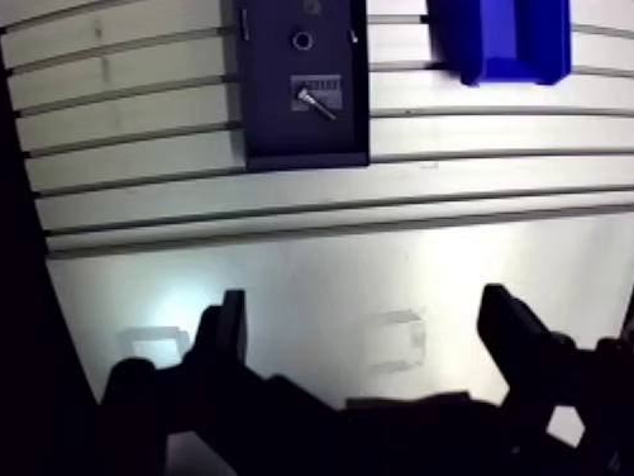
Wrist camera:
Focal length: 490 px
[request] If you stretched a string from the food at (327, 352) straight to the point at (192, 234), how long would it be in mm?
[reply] I don't see any food in this image.
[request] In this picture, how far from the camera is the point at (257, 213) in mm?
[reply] The depth is 535 millimetres.
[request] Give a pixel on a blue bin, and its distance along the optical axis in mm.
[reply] (506, 52), 471 millimetres
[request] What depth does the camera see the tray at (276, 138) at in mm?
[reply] The depth is 491 millimetres.
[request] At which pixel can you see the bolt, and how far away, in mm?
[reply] (315, 103), 471 millimetres
